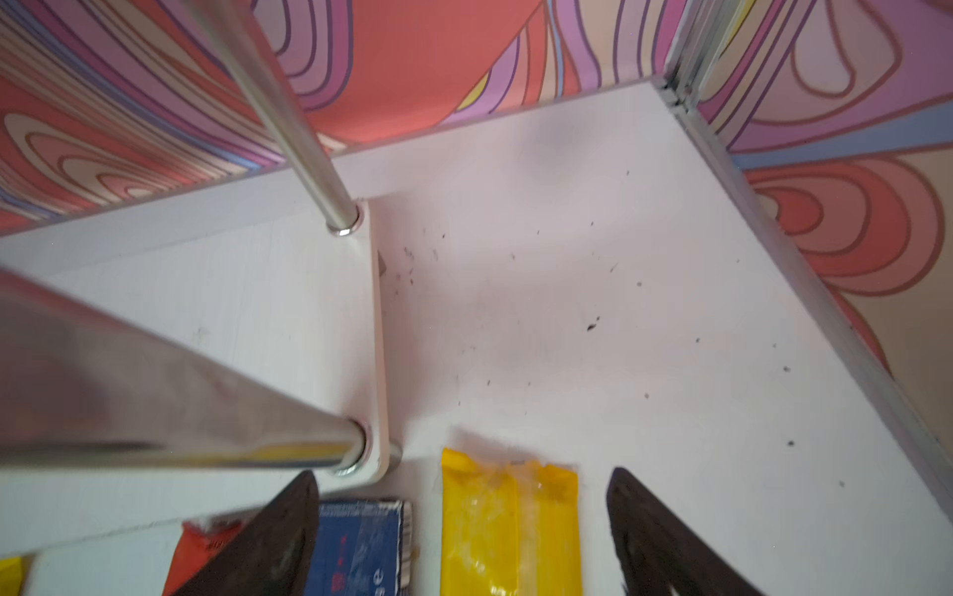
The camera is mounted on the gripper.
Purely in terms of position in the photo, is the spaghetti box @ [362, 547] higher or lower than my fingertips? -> lower
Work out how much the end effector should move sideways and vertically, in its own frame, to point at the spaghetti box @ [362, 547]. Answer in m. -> left by 0.055 and down by 0.128
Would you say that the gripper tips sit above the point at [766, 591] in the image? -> yes
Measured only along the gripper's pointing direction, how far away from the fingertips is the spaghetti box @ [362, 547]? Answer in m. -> 0.055
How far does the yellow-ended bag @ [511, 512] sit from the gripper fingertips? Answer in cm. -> 13.8
